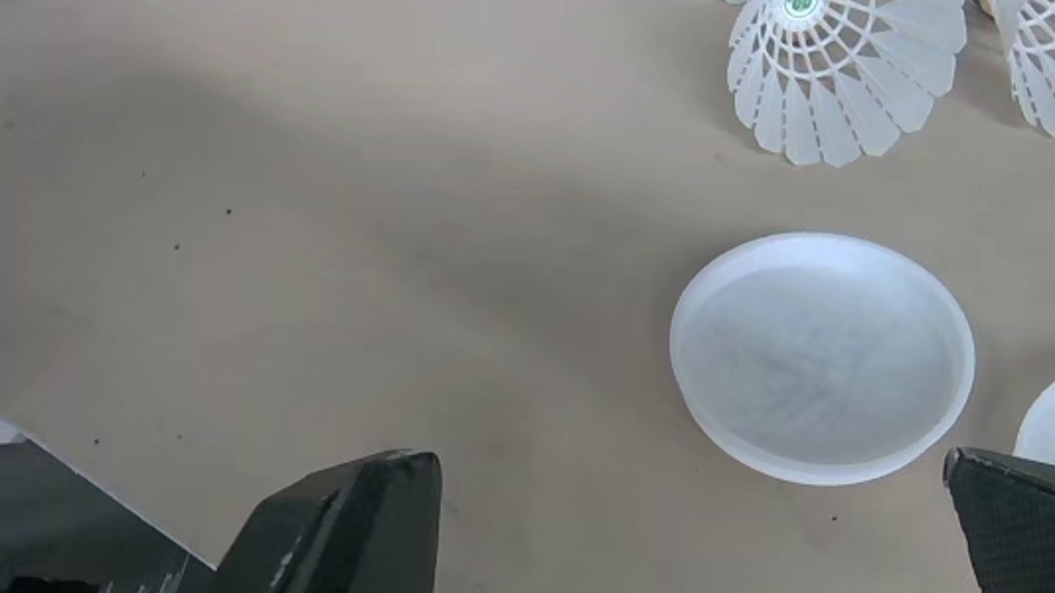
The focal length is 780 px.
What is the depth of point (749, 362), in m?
0.17
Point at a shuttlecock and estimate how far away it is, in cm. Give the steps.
Location: (850, 28)
Opposite edges: (731, 45), (963, 45)
Size in the image = 963 - 731 = 232 px
Physical size ≈ 6.7 cm
Distance = focal length · physical size / size in the image = 780 · 6.7 / 232 = 22.5 cm
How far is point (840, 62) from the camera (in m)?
0.23
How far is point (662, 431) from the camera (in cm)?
16.6
